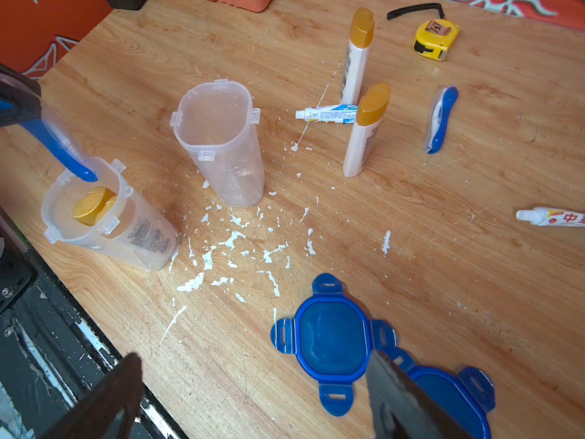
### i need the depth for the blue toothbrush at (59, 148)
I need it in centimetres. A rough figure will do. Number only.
20

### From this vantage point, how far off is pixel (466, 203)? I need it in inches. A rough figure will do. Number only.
14

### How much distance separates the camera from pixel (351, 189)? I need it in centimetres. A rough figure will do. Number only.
36

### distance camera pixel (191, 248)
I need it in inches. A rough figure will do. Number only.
13

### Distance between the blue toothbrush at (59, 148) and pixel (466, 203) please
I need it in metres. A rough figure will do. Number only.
0.44

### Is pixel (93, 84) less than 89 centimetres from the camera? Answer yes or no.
Yes

